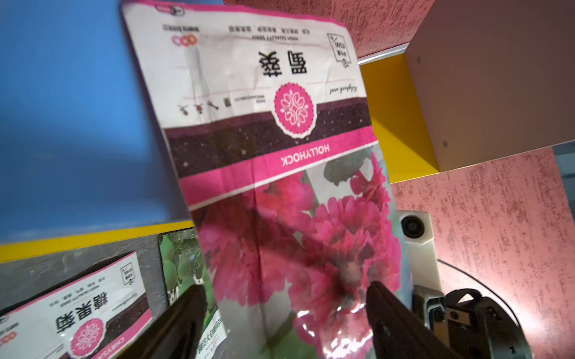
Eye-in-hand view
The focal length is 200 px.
Input: Estimate the straight-line distance from the gripper tips to the hollyhock bag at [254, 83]. (in inches)
Output: 3.6 inches
